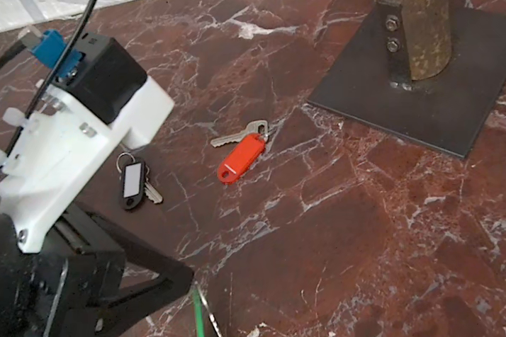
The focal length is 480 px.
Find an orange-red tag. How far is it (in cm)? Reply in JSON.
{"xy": [238, 161], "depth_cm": 39.6}
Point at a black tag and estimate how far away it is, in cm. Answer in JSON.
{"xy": [134, 173], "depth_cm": 41.7}
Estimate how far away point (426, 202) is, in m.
0.338
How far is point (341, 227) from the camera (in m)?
0.342
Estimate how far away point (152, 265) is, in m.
0.257
